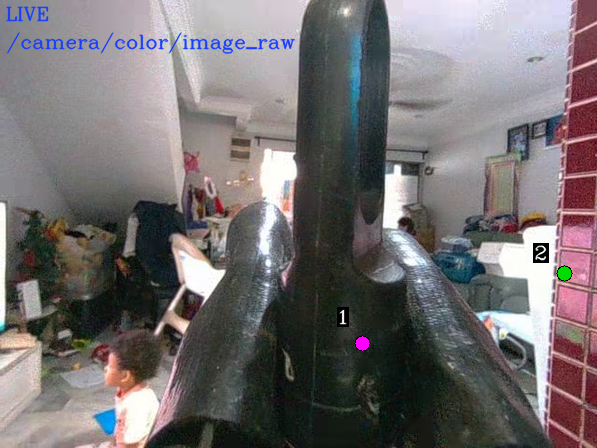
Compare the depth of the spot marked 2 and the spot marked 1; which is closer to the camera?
the spot marked 1
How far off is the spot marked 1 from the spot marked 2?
around 59.1 cm
